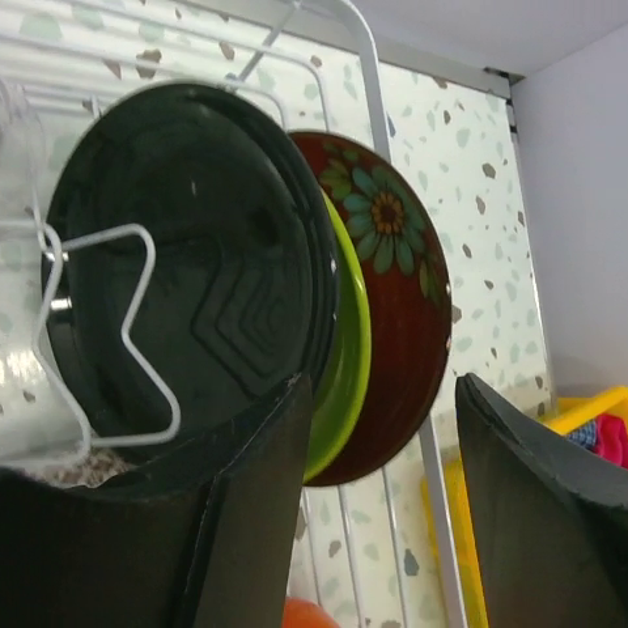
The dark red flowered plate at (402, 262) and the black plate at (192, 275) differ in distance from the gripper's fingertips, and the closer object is the dark red flowered plate.
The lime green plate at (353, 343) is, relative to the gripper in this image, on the left.
